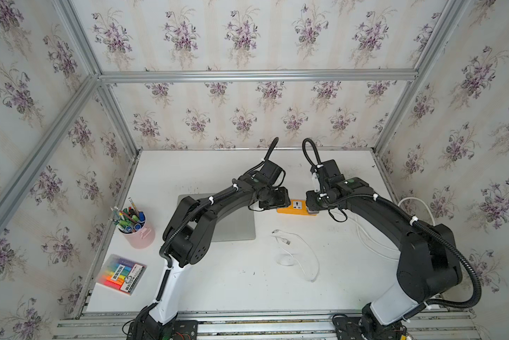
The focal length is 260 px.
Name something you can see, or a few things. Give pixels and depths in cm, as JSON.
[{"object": "white charger cable", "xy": [289, 242], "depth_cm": 92.3}, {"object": "aluminium front rail", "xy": [219, 332], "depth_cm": 75.3}, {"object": "pink pen cup", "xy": [132, 222], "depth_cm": 83.8}]
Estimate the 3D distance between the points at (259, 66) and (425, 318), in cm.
100.5
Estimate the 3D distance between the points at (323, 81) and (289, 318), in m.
0.864
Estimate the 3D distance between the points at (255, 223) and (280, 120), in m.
0.483
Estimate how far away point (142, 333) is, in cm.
73.3
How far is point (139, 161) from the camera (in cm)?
118.4
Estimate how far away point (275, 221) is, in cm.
98.5
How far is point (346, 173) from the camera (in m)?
1.132
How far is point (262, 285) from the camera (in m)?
0.834
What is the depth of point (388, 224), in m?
0.528
